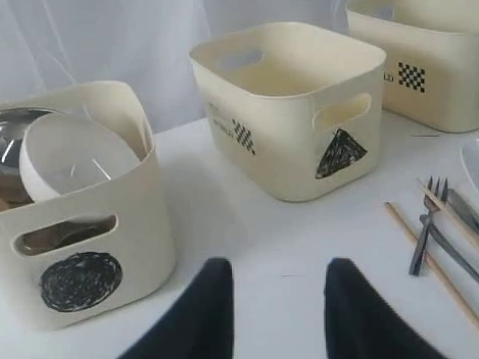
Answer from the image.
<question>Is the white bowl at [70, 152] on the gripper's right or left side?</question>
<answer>Pretty sure it's left.</answer>
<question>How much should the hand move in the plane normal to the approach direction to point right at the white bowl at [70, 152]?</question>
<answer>Shift 18.2 centimeters left and 8.0 centimeters down.</answer>
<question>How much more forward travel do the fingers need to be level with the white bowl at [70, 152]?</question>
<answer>Still 32.4 centimeters.</answer>
